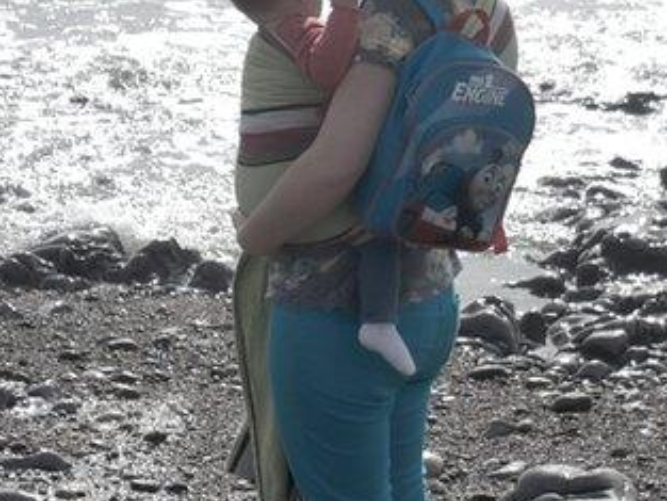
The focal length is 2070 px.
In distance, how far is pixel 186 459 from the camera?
19.6 ft

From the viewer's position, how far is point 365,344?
3.68 metres

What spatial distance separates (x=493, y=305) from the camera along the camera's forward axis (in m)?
7.19

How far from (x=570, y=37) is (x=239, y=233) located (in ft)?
26.2

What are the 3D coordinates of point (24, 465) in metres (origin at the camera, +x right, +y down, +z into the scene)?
(-0.87, 0.61, 5.86)

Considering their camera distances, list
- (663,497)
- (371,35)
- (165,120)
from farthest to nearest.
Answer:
(165,120) → (663,497) → (371,35)

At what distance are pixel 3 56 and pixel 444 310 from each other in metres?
7.51

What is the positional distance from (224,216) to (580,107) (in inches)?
95.6

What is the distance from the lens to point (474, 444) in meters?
6.10

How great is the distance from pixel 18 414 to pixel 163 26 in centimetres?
564

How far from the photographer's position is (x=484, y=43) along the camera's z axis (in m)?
3.65

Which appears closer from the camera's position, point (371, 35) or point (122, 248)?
point (371, 35)

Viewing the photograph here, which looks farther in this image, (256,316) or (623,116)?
(623,116)

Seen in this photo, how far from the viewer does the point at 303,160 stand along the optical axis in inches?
141

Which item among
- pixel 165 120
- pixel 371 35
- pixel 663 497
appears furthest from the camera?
pixel 165 120

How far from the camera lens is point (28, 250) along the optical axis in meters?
7.79

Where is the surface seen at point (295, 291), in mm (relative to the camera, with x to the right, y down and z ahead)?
(-69, 73, 3741)

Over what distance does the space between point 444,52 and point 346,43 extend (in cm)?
17

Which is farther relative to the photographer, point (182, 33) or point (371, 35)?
point (182, 33)

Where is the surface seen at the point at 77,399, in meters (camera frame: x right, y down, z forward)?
(-0.79, 0.46, 6.44)

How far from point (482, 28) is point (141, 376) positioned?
324 centimetres

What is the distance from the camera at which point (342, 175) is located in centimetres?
357

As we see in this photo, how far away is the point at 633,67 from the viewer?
35.5 feet
